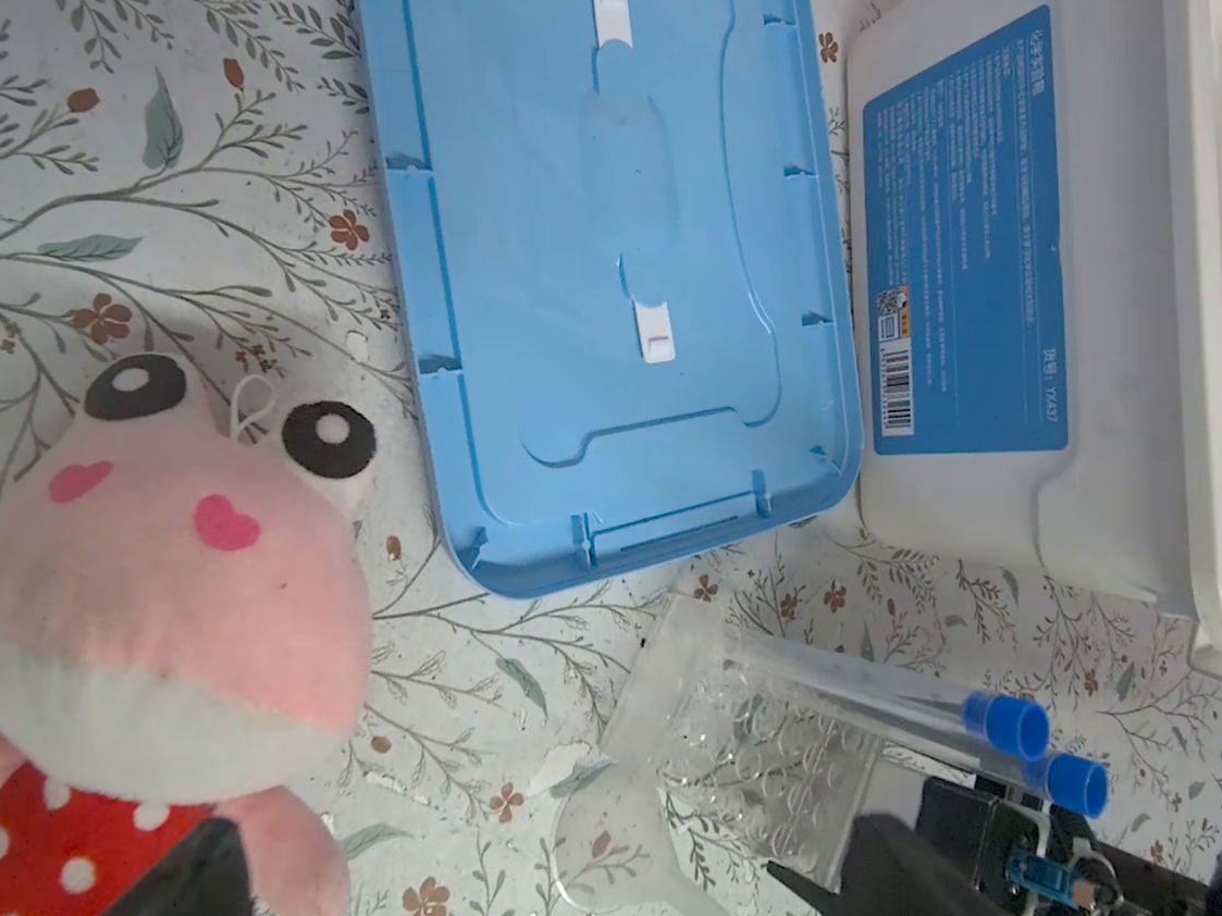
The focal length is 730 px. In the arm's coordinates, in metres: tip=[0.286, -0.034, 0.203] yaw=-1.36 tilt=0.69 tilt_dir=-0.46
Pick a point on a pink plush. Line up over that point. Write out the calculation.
Pink plush: pixel (158, 604)
Going straight down, the gripper lands at: (346, 661)
Offset right in the picture ~ -0.046 m
Offset up in the picture ~ 0.019 m
Picture right, in the arm's axes = (cos(yaw), sin(yaw)) = (cos(-1.36), sin(-1.36)) = (0.209, -0.978)
Picture up, in the arm's axes = (-sin(yaw), cos(yaw)) = (0.978, 0.209)
Move = offset right * picture right + offset up * picture up = -0.046 * (0.209, -0.978) + 0.019 * (0.978, 0.209) = (0.009, 0.049) m
Target = tip + move = (0.286, -0.034) + (0.009, 0.049) = (0.295, 0.015) m
Distance to move = sqrt(0.009**2 + 0.049**2) = 0.050 m
Lined up already (within 0.02 m)? 0.050 >= 0.02, so no
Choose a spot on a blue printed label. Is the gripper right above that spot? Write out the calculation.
Blue printed label: pixel (963, 192)
Going straight down, the gripper lands at: (346, 661)
Offset right in the picture ~ 0.290 m
Offset up in the picture ~ 0.177 m
Picture right, in the arm's axes = (cos(yaw), sin(yaw)) = (cos(-1.36), sin(-1.36)) = (0.209, -0.978)
Picture up, in the arm's axes = (-sin(yaw), cos(yaw)) = (0.978, 0.209)
Move = offset right * picture right + offset up * picture up = 0.290 * (0.209, -0.978) + 0.177 * (0.978, 0.209) = (0.234, -0.247) m
Target = tip + move = (0.286, -0.034) + (0.234, -0.247) = (0.520, -0.281) m
Distance to move = sqrt(0.234**2 + (-0.247)**2) = 0.340 m
Lined up (within 0.02 m)? 0.340 >= 0.02, so no
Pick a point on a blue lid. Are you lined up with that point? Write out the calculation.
Blue lid: pixel (601, 119)
Going straight down, the gripper lands at: (346, 661)
Offset right in the picture ~ 0.126 m
Offset up in the picture ~ 0.203 m
Picture right, in the arm's axes = (cos(yaw), sin(yaw)) = (cos(-1.36), sin(-1.36)) = (0.209, -0.978)
Picture up, in the arm's axes = (-sin(yaw), cos(yaw)) = (0.978, 0.209)
Move = offset right * picture right + offset up * picture up = 0.126 * (0.209, -0.978) + 0.203 * (0.978, 0.209) = (0.225, -0.081) m
Target = tip + move = (0.286, -0.034) + (0.225, -0.081) = (0.511, -0.115) m
Distance to move = sqrt(0.225**2 + (-0.081)**2) = 0.239 m
Lined up (within 0.02 m)? 0.239 >= 0.02, so no
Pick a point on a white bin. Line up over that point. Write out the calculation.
White bin: pixel (1202, 47)
Going straight down, the gripper lands at: (346, 661)
Offset right in the picture ~ 0.278 m
Offset up in the picture ~ 0.191 m
Picture right, in the arm's axes = (cos(yaw), sin(yaw)) = (cos(-1.36), sin(-1.36)) = (0.209, -0.978)
Picture up, in the arm's axes = (-sin(yaw), cos(yaw)) = (0.978, 0.209)
Move = offset right * picture right + offset up * picture up = 0.278 * (0.209, -0.978) + 0.191 * (0.978, 0.209) = (0.245, -0.232) m
Target = tip + move = (0.286, -0.034) + (0.245, -0.232) = (0.531, -0.266) m
Distance to move = sqrt(0.245**2 + (-0.232)**2) = 0.337 m
Lined up already (within 0.02 m)? 0.337 >= 0.02, so no
